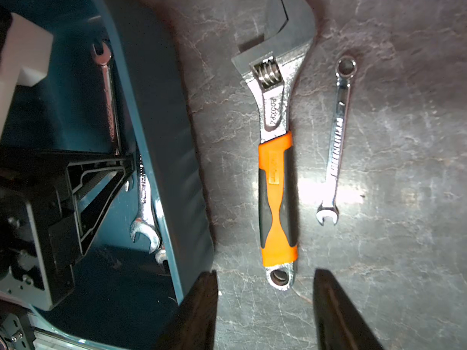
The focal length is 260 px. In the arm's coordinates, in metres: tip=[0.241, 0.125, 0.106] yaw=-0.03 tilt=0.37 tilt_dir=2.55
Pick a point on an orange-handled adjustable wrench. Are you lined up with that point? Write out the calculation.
Orange-handled adjustable wrench: at (273, 110)
Where the gripper would land: (306, 180)
Gap right in the picture ≈ -0.021 m
Gap up in the picture ≈ 0.047 m
Picture right, in the arm's axes = (cos(yaw), sin(yaw)) = (cos(-0.03), sin(-0.03)) = (1.000, -0.030)
Picture up, in the arm's axes = (-sin(yaw), cos(yaw)) = (0.030, 1.000)
Move = gap right × picture right + gap up × picture up = -0.021 × (1.000, -0.030) + 0.047 × (0.030, 1.000) = (-0.020, 0.048) m
Goal = tip + move = (0.241, 0.125) + (-0.020, 0.048) = (0.221, 0.173) m
Length of the move = √((-0.020)² + 0.048²) = 0.052 m
Lined up (within 0.02 m)? 0.052 ≥ 0.02, so no
